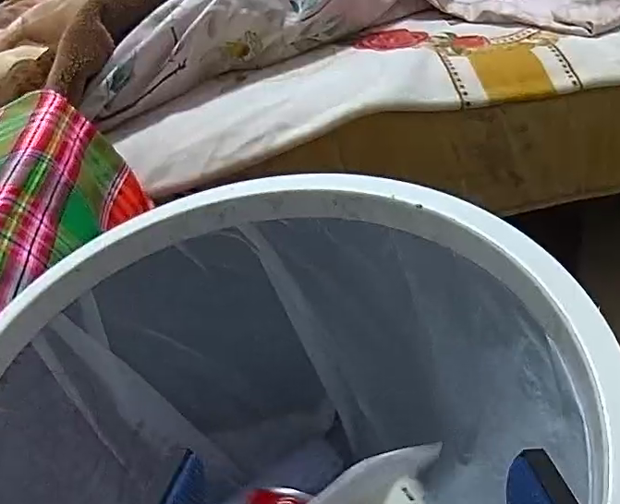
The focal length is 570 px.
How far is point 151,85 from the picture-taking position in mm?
617

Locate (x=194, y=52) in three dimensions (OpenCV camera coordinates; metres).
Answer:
(-0.134, -0.231, 0.618)

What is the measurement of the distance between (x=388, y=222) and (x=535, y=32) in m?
0.55

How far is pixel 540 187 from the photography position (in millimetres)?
594

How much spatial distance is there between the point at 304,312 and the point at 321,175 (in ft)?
0.20

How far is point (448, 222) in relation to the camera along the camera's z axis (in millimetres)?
191

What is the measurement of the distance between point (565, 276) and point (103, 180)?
1.280 ft

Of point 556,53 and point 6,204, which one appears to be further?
point 556,53

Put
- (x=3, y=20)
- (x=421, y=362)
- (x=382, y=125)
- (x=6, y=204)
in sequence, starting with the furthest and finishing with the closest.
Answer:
(x=3, y=20) → (x=382, y=125) → (x=6, y=204) → (x=421, y=362)

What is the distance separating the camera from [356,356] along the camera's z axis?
24.9 cm

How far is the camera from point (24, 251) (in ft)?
1.01

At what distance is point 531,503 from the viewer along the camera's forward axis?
0.304 feet

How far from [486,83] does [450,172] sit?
0.337 feet

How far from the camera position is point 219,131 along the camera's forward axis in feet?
1.89

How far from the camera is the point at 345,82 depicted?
22.96 inches

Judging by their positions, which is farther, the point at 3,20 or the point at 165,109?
the point at 3,20

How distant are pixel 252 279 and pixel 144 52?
454 millimetres

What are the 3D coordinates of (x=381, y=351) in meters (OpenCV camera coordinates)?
(0.030, 0.042, 0.237)

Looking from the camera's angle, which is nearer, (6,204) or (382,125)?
(6,204)

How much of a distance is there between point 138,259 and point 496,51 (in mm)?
508

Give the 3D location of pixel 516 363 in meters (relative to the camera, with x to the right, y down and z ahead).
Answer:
(0.068, 0.036, 0.175)

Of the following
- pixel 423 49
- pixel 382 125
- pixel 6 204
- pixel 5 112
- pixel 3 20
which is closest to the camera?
pixel 6 204

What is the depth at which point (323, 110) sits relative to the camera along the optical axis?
1.834 ft
